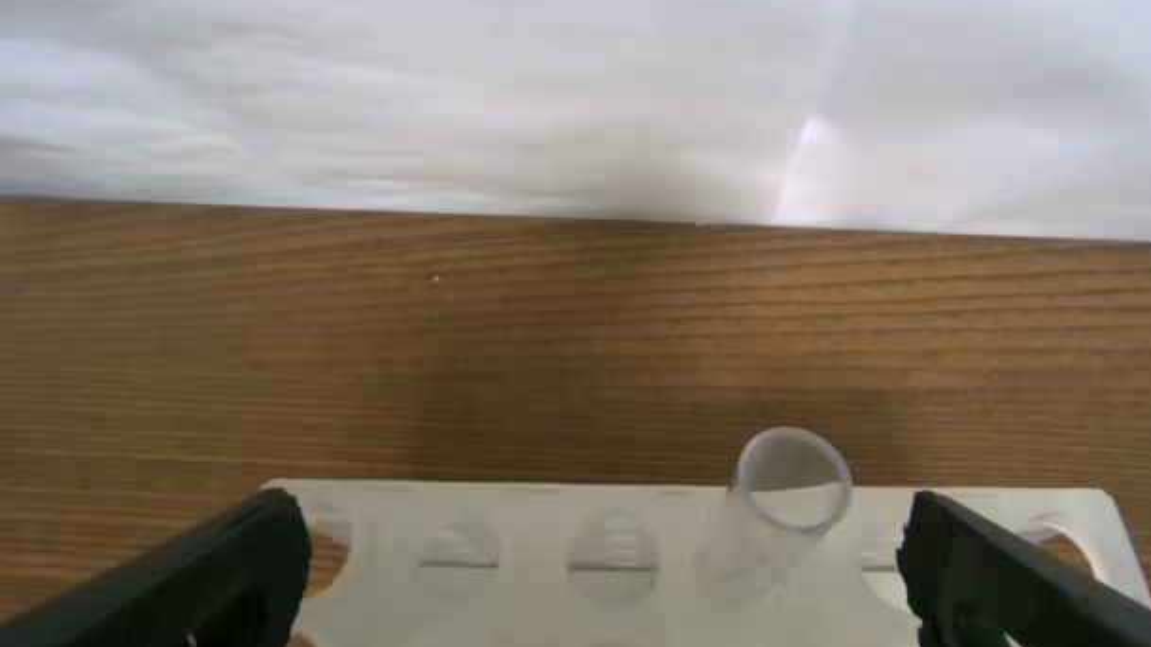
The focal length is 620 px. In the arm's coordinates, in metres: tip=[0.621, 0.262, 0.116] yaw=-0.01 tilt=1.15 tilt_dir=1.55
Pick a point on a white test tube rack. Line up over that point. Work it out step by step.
White test tube rack: pixel (624, 579)
Spot straight below the gripper: (615, 564)
Error right in the image ≈ 0.002 m
Error up in the image ≈ -0.002 m
Image right, in the arm's axes = (cos(yaw), sin(yaw)) = (cos(-0.01), sin(-0.01)) = (1.000, -0.010)
Image up, in the arm's axes = (-sin(yaw), cos(yaw)) = (0.010, 1.000)
Move = error right * image right + error up * image up = 0.002 * (1.000, -0.010) + (-0.002) * (0.010, 1.000) = (0.002, -0.002) m
Goal = tip + move = (0.621, 0.262) + (0.002, -0.002) = (0.623, 0.260) m
Length of the move = sqrt(0.002^2 + (-0.002)^2) = 0.003 m
Already lined up (within 0.02 m)? 0.003 < 0.02, so yes
